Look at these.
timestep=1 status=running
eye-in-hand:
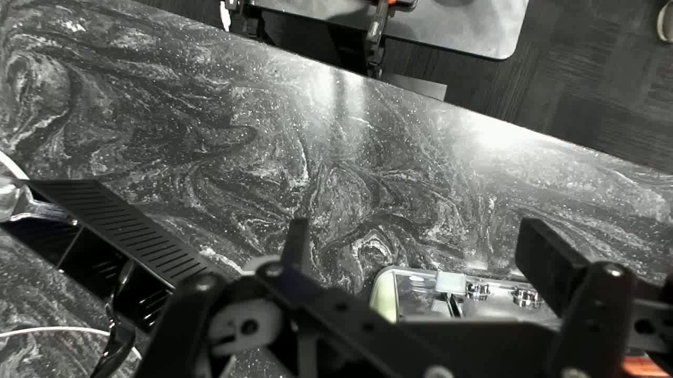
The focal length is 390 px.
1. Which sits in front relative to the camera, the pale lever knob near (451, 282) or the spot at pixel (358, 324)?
the spot at pixel (358, 324)
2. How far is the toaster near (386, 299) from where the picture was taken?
roughly 439mm
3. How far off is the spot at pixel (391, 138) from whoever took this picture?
roughly 481mm
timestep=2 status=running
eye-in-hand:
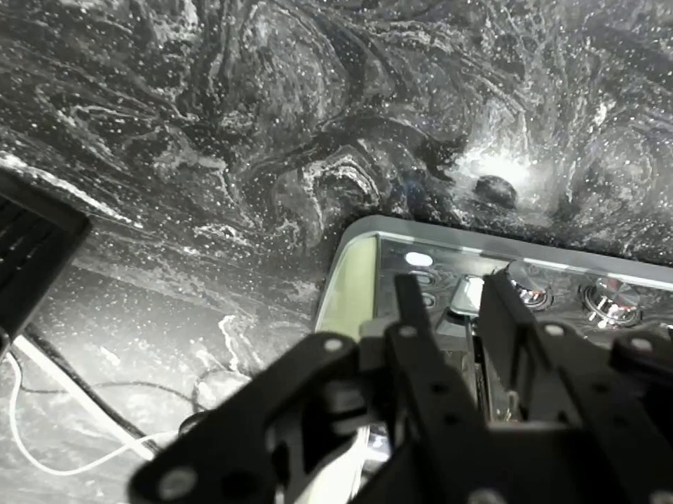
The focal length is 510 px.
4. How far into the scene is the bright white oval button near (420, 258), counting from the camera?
roughly 316mm
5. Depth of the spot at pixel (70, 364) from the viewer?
roughly 498mm
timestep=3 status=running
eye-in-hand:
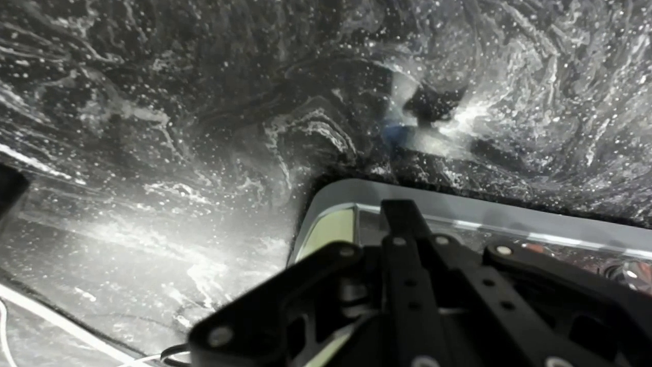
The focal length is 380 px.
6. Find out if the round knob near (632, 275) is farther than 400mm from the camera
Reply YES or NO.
NO
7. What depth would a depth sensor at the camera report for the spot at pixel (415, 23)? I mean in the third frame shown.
roughly 154mm
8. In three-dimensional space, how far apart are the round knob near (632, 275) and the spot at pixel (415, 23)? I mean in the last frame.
roughly 178mm
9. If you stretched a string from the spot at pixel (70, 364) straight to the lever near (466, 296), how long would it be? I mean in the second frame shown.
roughly 394mm
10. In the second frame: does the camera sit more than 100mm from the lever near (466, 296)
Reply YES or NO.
YES
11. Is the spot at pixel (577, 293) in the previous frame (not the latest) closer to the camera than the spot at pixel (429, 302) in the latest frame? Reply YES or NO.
NO
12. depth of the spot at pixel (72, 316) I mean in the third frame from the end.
roughly 530mm
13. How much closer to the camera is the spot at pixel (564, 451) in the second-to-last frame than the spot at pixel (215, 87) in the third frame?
93mm
